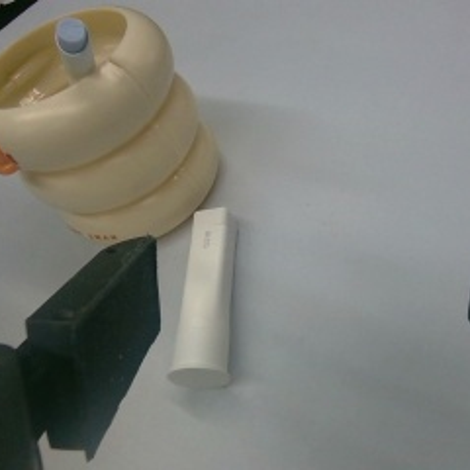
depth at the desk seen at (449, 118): 0.245 meters
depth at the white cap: 0.193 meters
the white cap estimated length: 0.088 meters
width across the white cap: 0.021 meters
